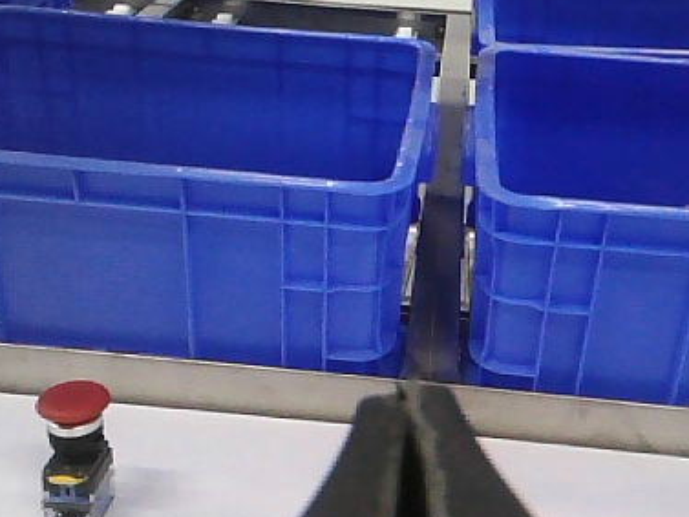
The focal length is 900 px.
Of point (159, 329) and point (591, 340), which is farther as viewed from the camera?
point (159, 329)

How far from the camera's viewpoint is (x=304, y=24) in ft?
4.810

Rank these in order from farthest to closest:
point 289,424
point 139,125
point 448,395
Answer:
1. point 139,125
2. point 289,424
3. point 448,395

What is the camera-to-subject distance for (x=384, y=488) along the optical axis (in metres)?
0.089

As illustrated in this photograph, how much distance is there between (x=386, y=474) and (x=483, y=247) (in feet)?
1.626

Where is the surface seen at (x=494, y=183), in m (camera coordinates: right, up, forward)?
(0.094, 0.047, 0.556)

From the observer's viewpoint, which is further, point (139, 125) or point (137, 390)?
point (139, 125)

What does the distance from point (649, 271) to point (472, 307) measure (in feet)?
0.413

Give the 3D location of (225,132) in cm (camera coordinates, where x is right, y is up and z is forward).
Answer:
(-11.4, 12.1, 86.6)

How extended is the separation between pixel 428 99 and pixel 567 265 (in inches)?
7.51

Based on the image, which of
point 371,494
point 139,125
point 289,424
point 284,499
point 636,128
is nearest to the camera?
point 371,494

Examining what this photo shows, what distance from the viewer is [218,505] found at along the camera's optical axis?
54.5cm

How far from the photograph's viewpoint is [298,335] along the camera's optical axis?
61.8cm

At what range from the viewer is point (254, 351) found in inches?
24.89

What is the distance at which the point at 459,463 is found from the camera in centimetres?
9.3

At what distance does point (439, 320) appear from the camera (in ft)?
2.197

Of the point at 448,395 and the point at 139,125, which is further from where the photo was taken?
the point at 139,125

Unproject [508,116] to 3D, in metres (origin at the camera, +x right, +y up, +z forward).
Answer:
(0.152, 0.131, 0.819)

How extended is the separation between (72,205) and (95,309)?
82 mm

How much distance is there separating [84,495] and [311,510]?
461 mm

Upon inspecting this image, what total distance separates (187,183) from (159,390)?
0.523ft

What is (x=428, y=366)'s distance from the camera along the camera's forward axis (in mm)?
622

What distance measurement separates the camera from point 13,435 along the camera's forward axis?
60.8 cm
